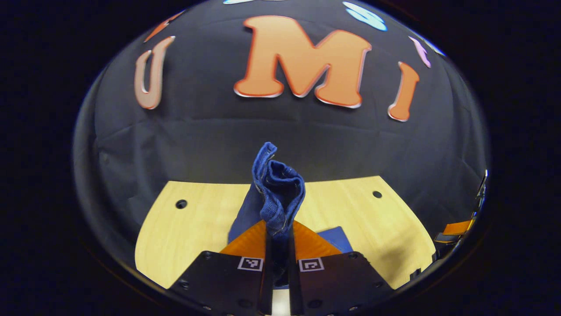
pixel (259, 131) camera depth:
407 mm.
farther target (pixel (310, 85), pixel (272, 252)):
Pixel (310, 85).
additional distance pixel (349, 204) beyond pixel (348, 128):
105 mm.
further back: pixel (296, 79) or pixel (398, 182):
Pixel (398, 182).
